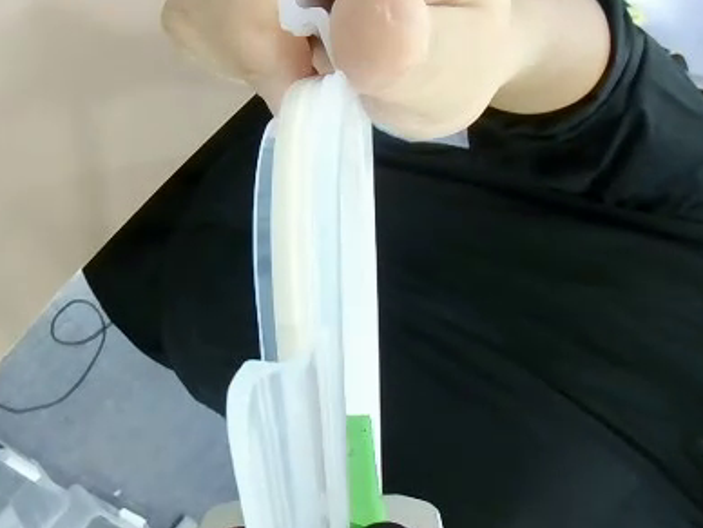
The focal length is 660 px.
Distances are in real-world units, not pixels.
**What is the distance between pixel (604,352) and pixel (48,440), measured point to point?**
1484mm

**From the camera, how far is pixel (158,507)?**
1820mm

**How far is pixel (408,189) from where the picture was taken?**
533mm

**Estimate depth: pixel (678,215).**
429mm

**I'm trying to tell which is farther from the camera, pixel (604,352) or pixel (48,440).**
pixel (48,440)

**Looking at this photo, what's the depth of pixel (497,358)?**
451mm

